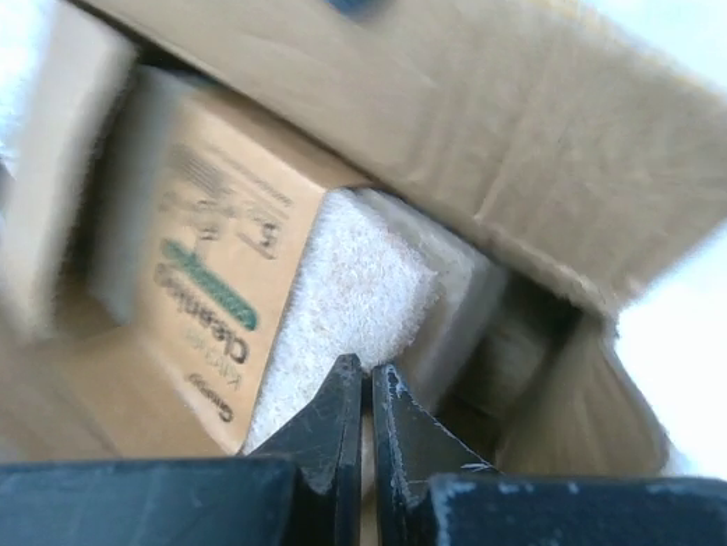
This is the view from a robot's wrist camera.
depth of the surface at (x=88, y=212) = 0.216 m
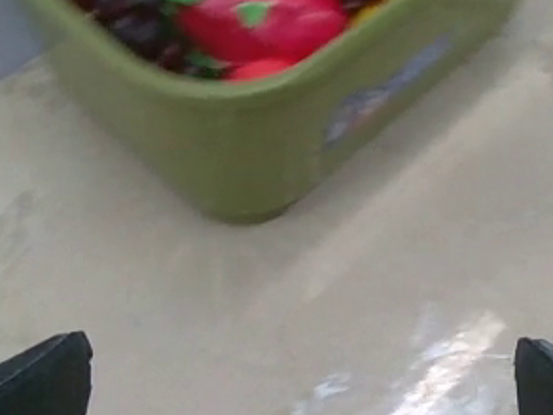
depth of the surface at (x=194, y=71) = 0.519 m
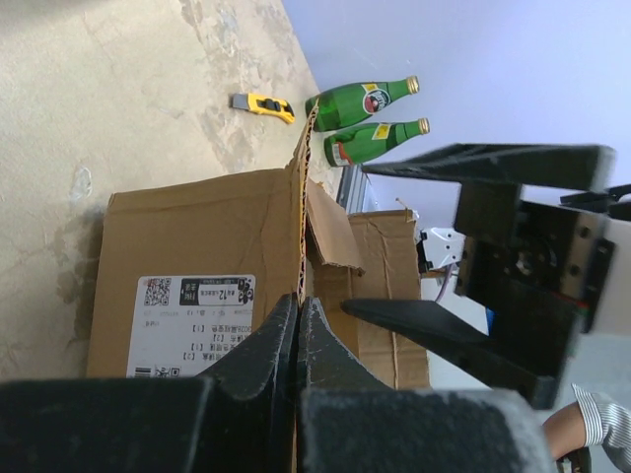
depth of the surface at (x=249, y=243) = 0.200 m
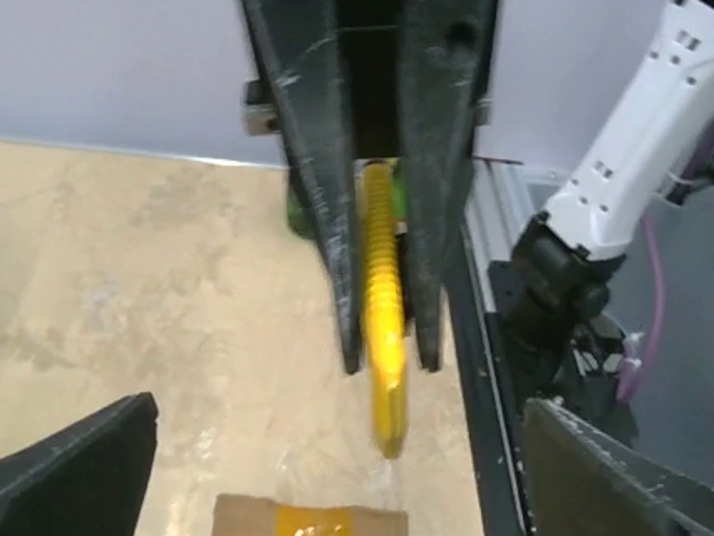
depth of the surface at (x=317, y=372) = 0.599 m
